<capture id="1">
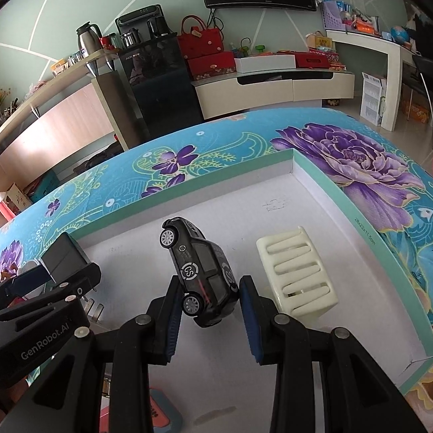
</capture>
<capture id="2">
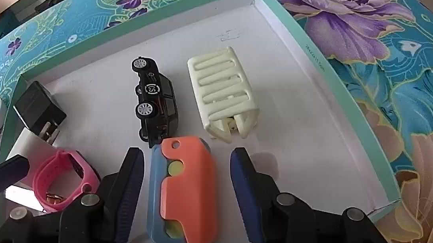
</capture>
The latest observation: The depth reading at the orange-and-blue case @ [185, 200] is 5.1 inches.
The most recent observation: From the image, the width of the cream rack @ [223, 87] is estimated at 1.2 inches.
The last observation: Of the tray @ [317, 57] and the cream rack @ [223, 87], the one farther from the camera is the tray.
